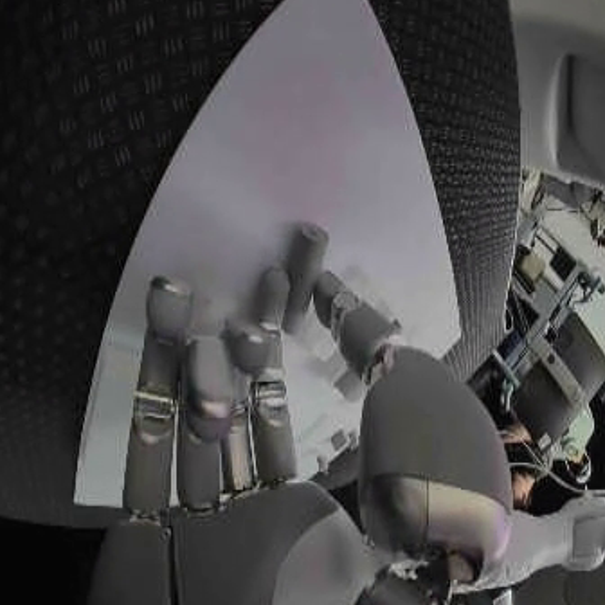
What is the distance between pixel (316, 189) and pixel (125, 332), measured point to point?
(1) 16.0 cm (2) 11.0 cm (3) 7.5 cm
2
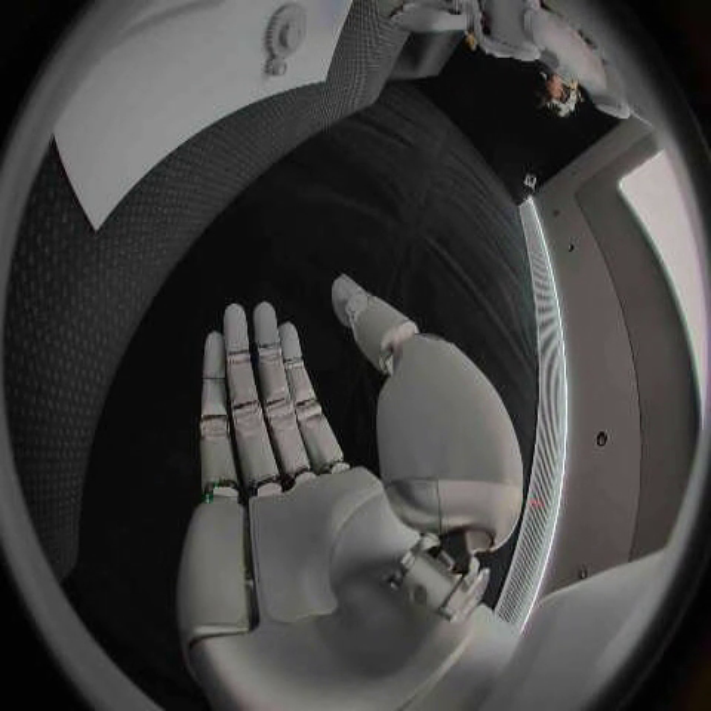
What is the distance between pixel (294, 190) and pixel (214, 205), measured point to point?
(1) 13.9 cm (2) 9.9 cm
1
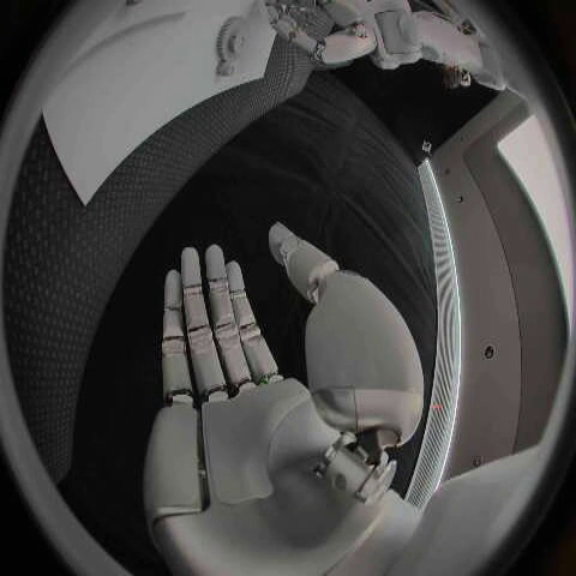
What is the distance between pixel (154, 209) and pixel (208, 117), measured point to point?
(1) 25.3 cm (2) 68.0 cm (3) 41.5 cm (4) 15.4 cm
4
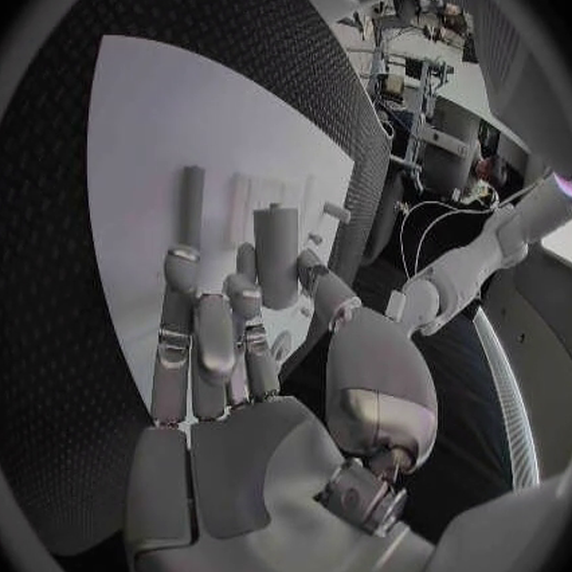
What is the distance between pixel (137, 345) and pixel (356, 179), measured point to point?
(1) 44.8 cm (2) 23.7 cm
1
